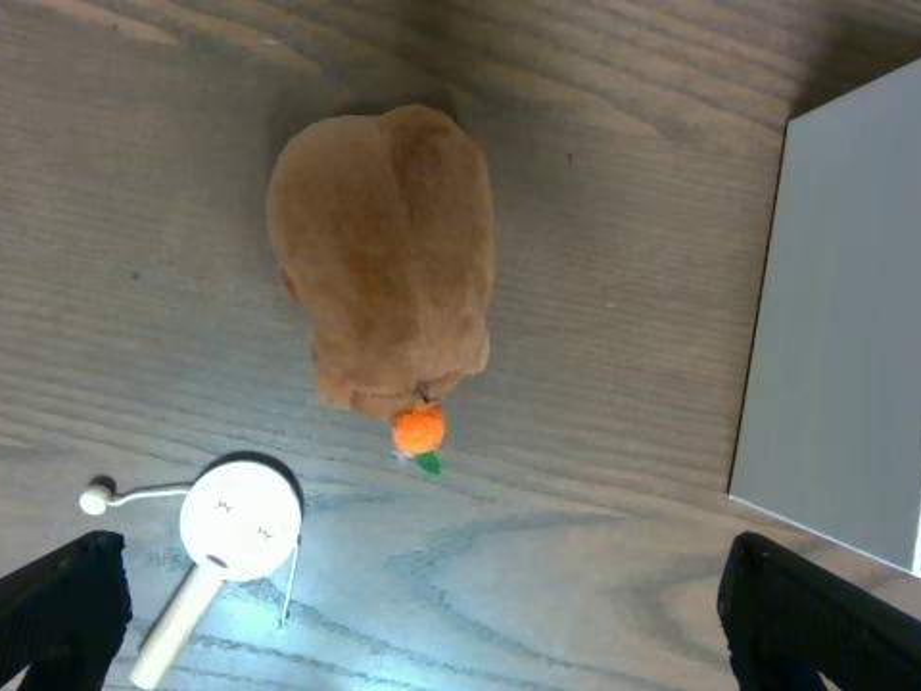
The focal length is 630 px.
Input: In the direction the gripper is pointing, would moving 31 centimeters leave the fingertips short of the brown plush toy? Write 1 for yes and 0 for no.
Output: 0
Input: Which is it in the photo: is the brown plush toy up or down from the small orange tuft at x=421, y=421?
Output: Up.
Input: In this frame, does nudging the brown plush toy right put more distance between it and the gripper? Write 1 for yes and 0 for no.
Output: 0
